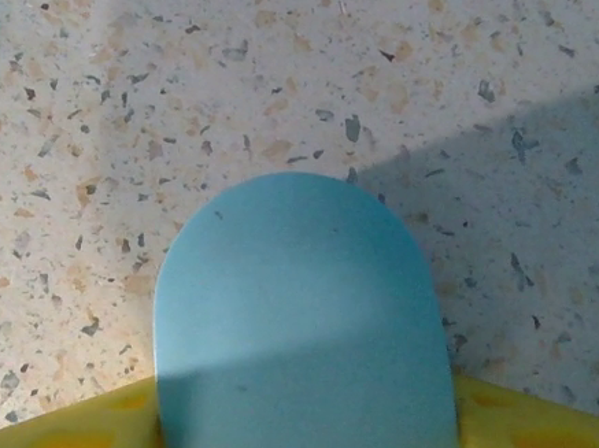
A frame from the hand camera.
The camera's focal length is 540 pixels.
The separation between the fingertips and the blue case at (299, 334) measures three centimetres.
